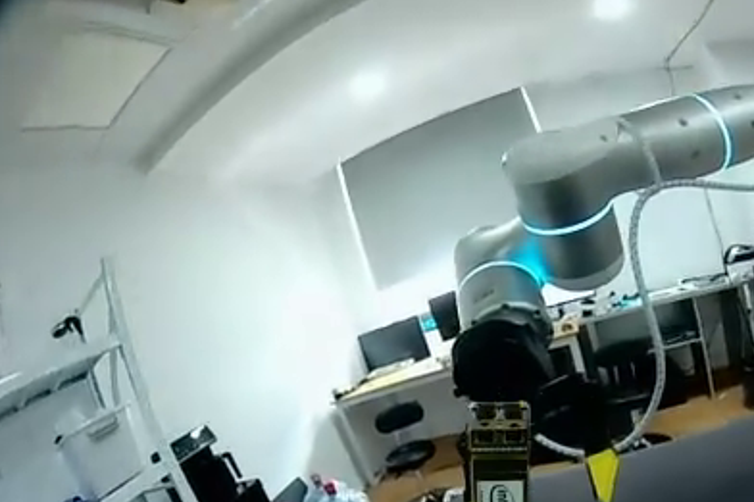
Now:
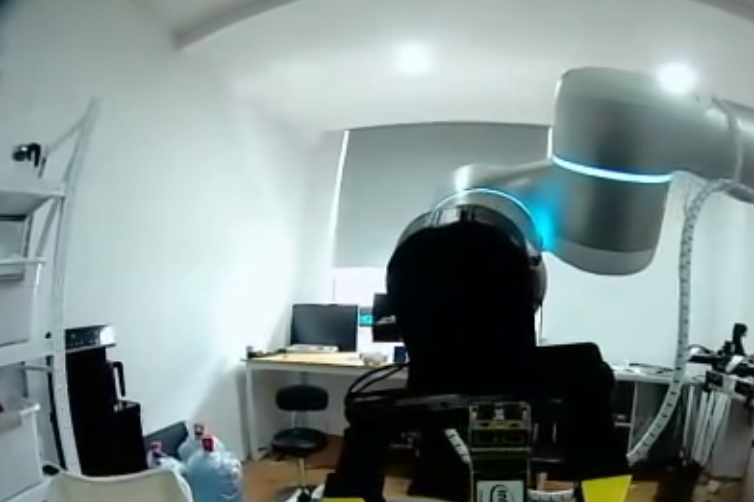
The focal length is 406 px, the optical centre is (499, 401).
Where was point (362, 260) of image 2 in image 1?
[402, 274]
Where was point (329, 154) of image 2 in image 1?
[333, 193]
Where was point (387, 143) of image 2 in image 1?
[380, 160]
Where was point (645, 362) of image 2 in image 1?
[695, 275]
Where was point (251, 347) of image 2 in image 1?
[335, 389]
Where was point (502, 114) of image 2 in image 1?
[472, 96]
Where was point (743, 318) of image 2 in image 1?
out of view
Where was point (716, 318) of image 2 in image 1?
[747, 211]
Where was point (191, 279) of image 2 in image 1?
[258, 355]
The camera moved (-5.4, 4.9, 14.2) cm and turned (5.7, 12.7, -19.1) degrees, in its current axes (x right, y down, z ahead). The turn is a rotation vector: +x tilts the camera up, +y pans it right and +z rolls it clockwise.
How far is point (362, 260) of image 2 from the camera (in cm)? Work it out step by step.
Match in image 1: (402, 274)
Lens distortion: too large to triangulate
Depth by eye ≈ 290.6 cm
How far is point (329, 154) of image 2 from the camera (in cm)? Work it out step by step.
Match in image 1: (333, 193)
Lens distortion: too large to triangulate
Depth by eye ≈ 271.5 cm
